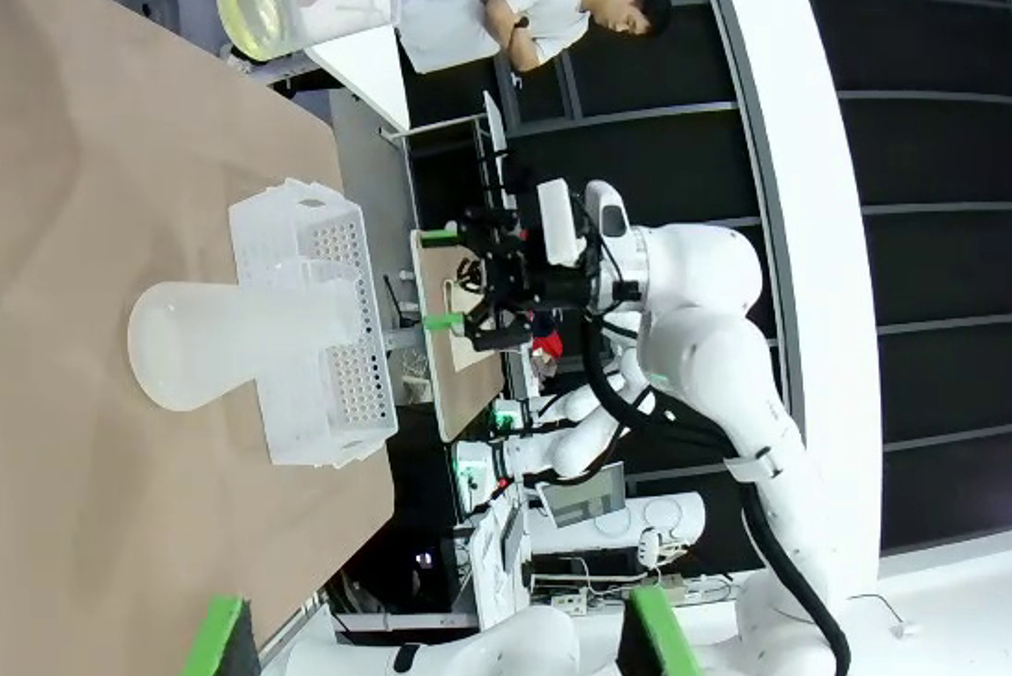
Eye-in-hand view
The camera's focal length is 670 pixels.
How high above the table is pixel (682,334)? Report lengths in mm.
419 millimetres
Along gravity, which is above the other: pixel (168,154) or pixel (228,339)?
pixel (228,339)
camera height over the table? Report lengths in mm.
329 millimetres
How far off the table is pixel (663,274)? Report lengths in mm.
412 millimetres
